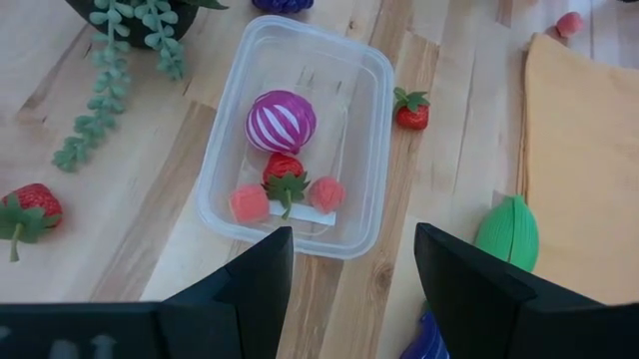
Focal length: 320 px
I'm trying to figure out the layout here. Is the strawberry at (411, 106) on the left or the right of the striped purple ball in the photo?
right
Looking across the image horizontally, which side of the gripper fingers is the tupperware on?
left
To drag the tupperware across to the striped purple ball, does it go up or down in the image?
down
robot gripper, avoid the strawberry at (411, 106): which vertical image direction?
down
